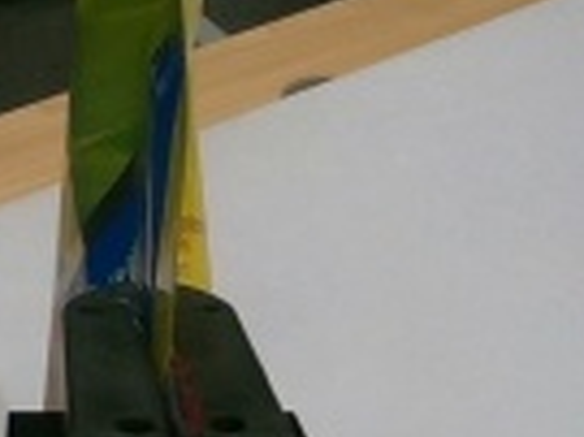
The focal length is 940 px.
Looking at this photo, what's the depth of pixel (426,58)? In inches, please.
It's roughly 23.0 inches from the lens.
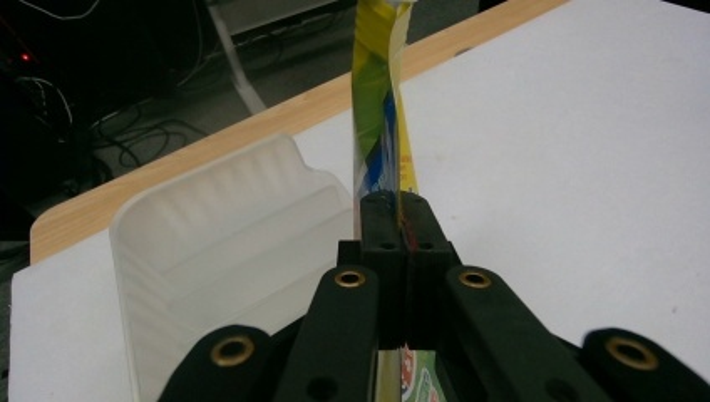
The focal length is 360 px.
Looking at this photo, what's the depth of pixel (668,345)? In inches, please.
It's roughly 8.8 inches from the lens.
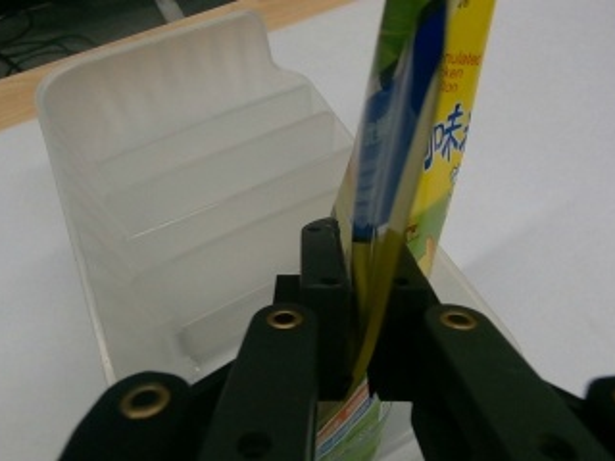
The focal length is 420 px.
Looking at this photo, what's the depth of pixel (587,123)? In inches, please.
It's roughly 12.1 inches from the lens.
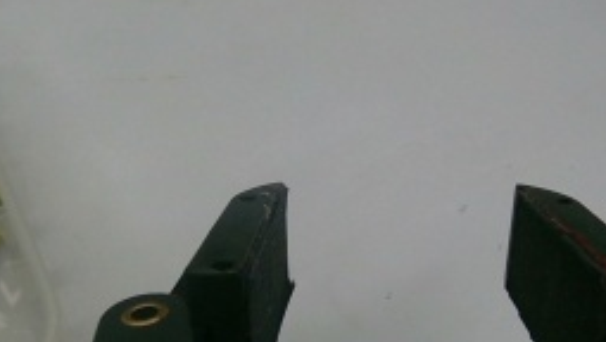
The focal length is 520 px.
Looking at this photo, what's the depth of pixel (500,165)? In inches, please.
It's roughly 8.9 inches from the lens.
